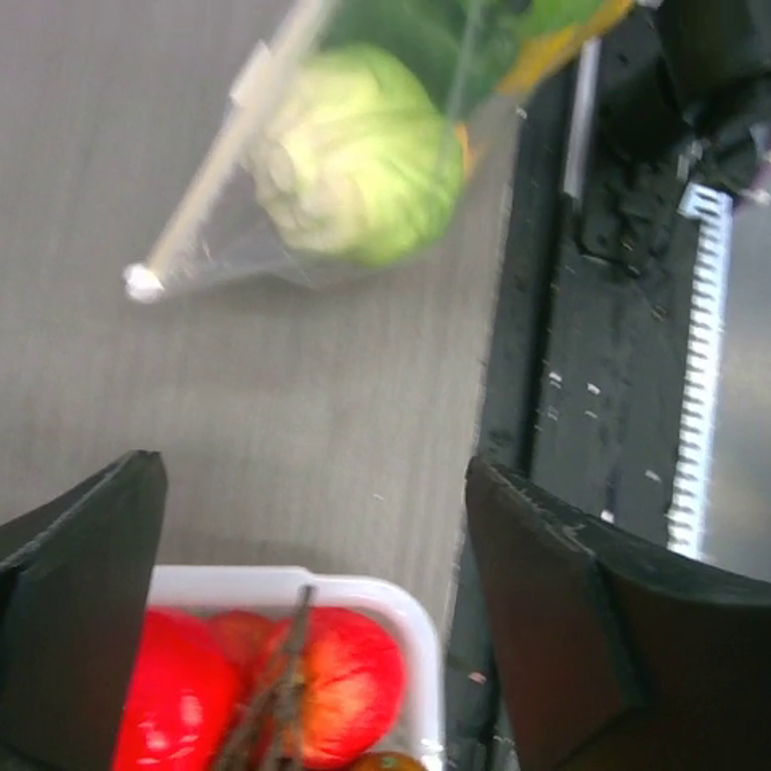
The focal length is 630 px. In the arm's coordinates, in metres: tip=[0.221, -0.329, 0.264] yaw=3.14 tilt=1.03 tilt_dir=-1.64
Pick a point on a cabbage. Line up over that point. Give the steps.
Cabbage: pixel (355, 167)
Spot straight below the gripper: (272, 479)
Offset right in the image ≈ 0.024 m
Offset up in the image ≈ 0.117 m
Image right, in the arm's axes = (cos(yaw), sin(yaw)) = (cos(3.14), sin(3.14)) = (-1.000, 0.002)
Image up, in the arm's axes = (-sin(yaw), cos(yaw)) = (-0.002, -1.000)
Move = offset right × image right + offset up × image up = 0.024 × (-1.000, 0.002) + 0.117 × (-0.002, -1.000) = (-0.024, -0.117) m
Target = tip + move = (0.221, -0.329) + (-0.024, -0.117) = (0.197, -0.446) m
Length of the move = √((-0.024)² + (-0.117)²) = 0.119 m
Lined up already (within 0.02 m)? 0.119 ≥ 0.02, so no
